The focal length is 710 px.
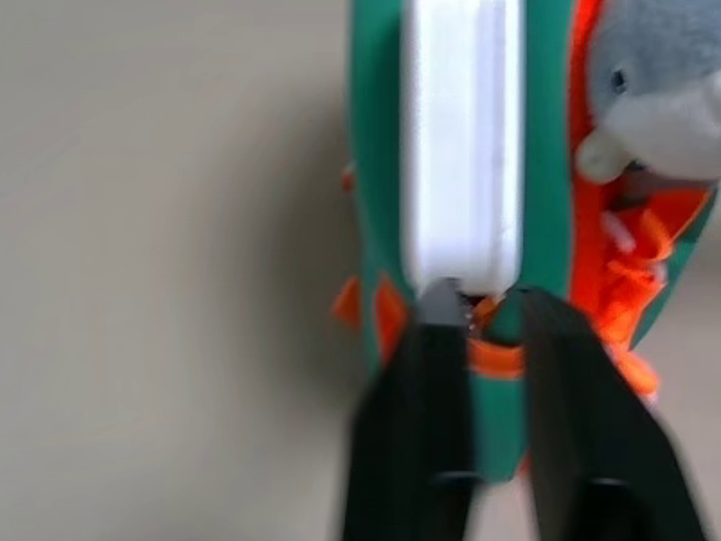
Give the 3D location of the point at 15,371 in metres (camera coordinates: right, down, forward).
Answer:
(-0.168, 0.049, 0.362)

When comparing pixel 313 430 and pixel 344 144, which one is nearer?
pixel 313 430

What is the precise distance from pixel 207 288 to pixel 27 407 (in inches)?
4.03

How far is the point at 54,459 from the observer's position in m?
0.333

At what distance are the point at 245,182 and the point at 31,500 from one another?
0.212 m

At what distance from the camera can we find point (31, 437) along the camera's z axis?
0.340 metres

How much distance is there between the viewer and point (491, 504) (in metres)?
0.334

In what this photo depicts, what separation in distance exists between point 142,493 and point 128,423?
3.7 centimetres

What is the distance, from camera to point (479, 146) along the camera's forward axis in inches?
5.40

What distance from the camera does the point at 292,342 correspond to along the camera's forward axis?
1.220 ft

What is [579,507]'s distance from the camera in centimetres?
8.5

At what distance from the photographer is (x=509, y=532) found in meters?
0.326

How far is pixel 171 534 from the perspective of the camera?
0.310 m

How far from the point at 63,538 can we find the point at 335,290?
0.174 m

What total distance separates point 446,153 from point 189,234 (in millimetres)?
304

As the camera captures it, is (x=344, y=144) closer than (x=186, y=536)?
No

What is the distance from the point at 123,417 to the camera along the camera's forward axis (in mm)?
345

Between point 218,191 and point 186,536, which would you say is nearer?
point 186,536

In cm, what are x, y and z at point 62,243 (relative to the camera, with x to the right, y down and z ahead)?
(-16.6, -1.5, 41.3)

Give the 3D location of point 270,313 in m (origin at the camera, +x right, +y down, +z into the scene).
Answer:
(-0.047, 0.023, 0.383)
